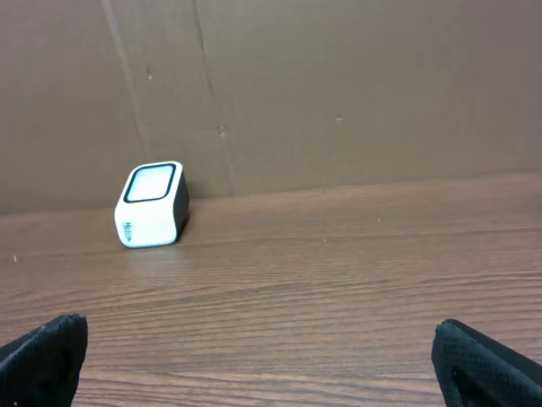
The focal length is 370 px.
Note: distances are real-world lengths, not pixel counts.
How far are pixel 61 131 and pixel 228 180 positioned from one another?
32.6cm

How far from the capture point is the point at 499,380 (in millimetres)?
71

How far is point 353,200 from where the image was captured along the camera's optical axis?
57.5cm

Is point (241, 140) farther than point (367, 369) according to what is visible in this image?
Yes

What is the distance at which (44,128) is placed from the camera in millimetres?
667

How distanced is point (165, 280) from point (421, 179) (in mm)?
431

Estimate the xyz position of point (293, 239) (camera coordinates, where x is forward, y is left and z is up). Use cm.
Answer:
(49.5, -2.9, -4.8)

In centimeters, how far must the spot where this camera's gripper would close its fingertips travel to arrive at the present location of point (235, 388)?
23.5

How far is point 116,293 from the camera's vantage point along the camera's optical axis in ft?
1.446

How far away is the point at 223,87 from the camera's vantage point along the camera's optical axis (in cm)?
58.9

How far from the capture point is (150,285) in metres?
0.446

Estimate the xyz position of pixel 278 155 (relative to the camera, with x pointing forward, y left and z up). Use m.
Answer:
(0.626, -0.012, 0.082)

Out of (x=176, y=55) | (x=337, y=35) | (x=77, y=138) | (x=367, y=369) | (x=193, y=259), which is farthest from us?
(x=77, y=138)

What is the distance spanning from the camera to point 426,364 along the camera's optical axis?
29.3 cm

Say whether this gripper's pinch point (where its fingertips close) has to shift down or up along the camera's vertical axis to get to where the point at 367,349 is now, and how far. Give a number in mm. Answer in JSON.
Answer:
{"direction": "down", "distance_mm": 90}

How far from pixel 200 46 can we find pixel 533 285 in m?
0.528

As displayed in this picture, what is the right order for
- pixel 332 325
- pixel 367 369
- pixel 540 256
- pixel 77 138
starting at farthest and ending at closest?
pixel 77 138 > pixel 540 256 > pixel 332 325 > pixel 367 369

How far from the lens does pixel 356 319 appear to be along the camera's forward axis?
348 mm

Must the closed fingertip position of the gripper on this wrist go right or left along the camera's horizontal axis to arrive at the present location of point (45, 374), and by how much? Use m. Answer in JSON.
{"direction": "left", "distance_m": 0.046}

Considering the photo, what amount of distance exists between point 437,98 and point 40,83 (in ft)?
2.177

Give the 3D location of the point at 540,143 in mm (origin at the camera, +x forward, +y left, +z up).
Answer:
(561, -407, 91)

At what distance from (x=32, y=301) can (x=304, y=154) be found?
44.5cm

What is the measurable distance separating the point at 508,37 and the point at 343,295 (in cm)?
42.8

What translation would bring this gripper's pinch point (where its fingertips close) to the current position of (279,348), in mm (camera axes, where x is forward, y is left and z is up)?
(234, -11, -96)

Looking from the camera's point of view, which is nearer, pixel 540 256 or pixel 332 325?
pixel 332 325

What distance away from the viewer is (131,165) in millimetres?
674

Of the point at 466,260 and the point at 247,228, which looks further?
the point at 247,228
